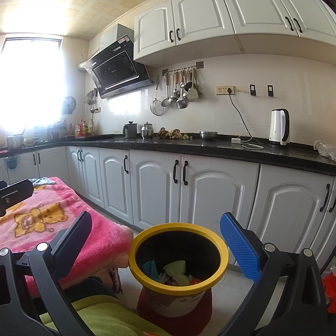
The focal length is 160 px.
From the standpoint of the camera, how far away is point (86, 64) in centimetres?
154.2

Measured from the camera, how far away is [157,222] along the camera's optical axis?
3.373ft

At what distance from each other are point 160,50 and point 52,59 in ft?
6.88

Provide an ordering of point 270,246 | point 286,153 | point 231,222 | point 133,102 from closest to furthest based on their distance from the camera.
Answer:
1. point 270,246
2. point 231,222
3. point 286,153
4. point 133,102

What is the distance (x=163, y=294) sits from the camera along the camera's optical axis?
0.978ft

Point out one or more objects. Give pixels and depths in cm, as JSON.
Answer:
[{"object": "yellow-rimmed trash bin", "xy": [178, 254], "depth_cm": 52.3}, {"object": "tiled floor", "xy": [232, 287], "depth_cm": 66.1}, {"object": "black worktop", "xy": [209, 150], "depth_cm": 71.2}]

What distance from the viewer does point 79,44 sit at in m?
1.94

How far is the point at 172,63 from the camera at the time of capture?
4.295ft

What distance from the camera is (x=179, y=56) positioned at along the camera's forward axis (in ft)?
3.75

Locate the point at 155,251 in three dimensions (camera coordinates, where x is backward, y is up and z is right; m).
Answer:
(-0.492, -0.288, -0.038)

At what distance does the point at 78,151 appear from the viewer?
153.7 cm

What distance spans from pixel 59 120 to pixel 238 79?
2.47 meters

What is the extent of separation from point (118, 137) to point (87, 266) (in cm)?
160.1

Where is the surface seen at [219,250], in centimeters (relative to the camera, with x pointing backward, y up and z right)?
(-39.6, -23.5, 15.1)

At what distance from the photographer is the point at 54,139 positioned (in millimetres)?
1935

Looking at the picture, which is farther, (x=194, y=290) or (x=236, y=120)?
(x=236, y=120)

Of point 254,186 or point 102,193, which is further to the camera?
point 102,193

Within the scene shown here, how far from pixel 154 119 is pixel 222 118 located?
0.70m
